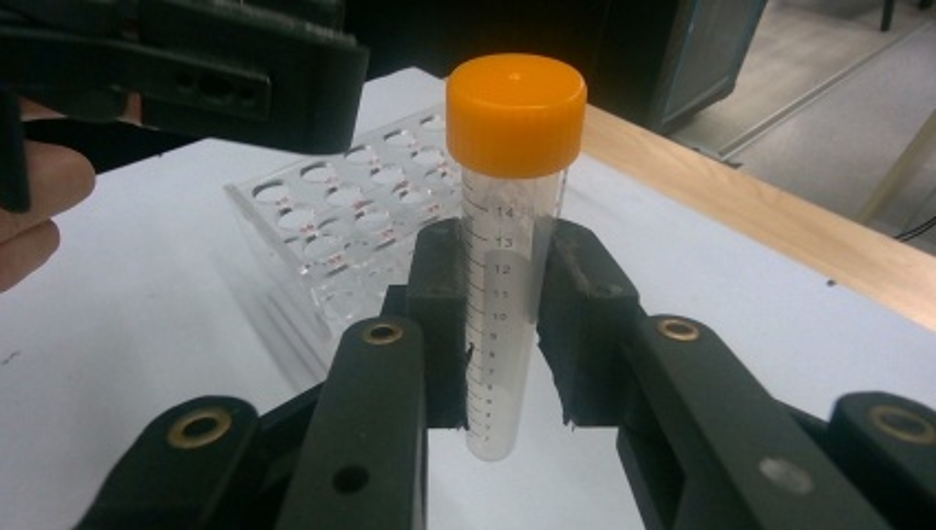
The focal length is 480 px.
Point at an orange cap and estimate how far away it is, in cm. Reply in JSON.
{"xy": [515, 93], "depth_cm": 6.1}
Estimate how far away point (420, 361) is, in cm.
6.5
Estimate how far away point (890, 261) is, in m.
0.313
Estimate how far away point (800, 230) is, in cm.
33.7
